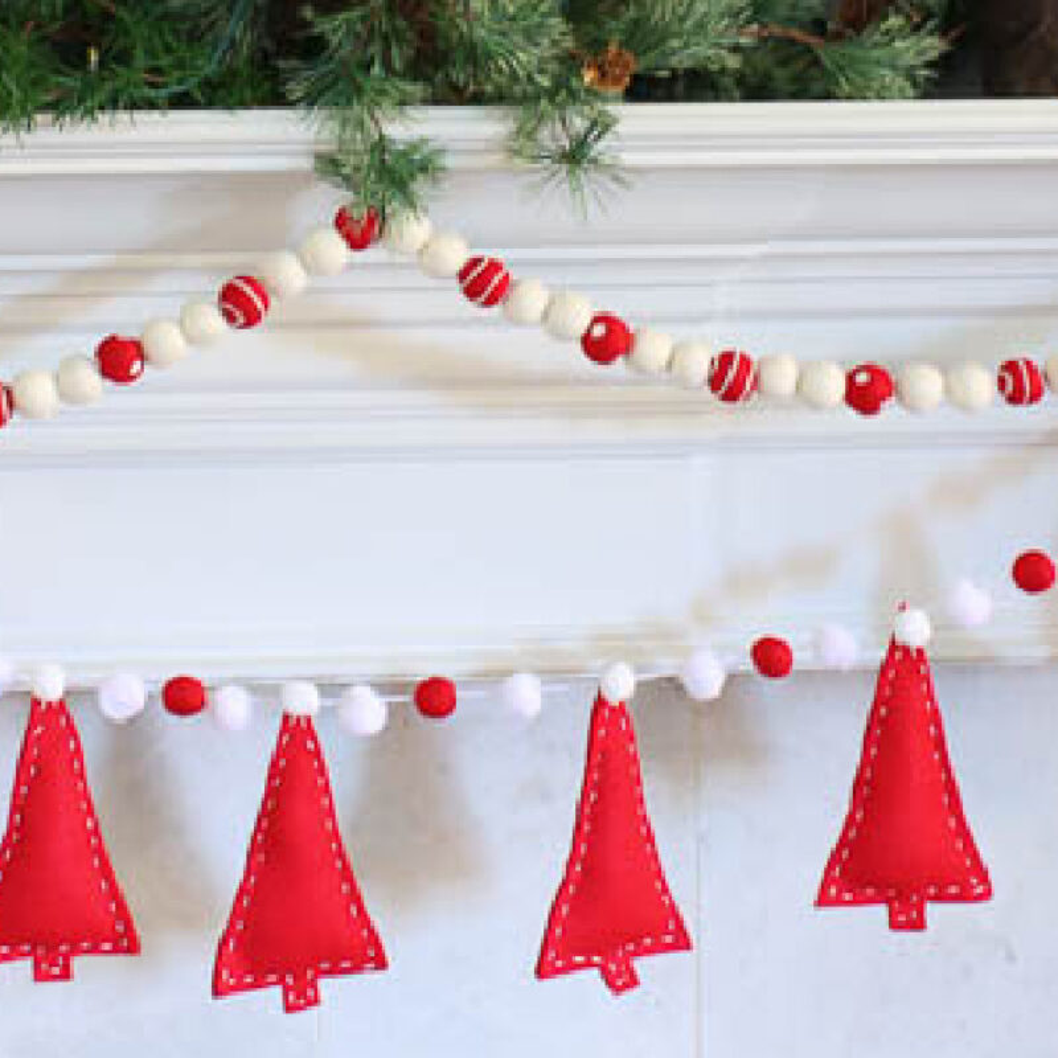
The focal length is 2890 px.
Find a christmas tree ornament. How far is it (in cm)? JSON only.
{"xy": [610, 865], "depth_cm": 137.0}
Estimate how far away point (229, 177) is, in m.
1.25
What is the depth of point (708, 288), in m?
1.31
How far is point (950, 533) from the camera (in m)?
1.39
